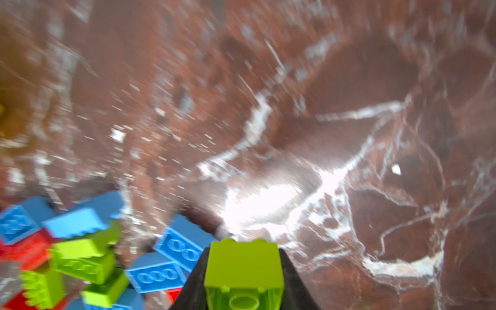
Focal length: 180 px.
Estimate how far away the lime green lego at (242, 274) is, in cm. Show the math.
Physical size ≈ 3.1 cm
Opposite edges: (205, 274), (283, 274)
Size in pixels = 283 - 205 = 78 px
Depth = focal length * physical size / size in pixels = 180 * 3.1 / 78 = 7.2 cm
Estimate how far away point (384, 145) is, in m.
0.133
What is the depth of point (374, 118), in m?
0.129
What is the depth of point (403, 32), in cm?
11.1
